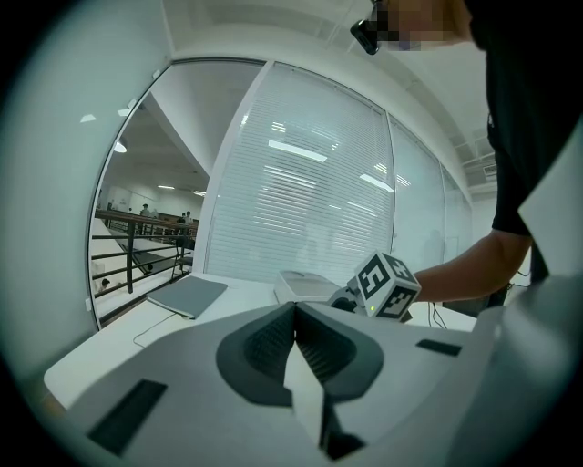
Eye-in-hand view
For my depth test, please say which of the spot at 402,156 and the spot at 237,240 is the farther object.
spot at 402,156
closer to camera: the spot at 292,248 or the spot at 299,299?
spot at 299,299
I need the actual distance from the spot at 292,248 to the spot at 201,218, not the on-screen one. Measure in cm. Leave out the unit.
43.3
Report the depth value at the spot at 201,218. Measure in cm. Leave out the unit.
53.7
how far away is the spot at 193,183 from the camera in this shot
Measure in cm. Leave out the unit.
310.7
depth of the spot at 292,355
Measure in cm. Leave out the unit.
20.6
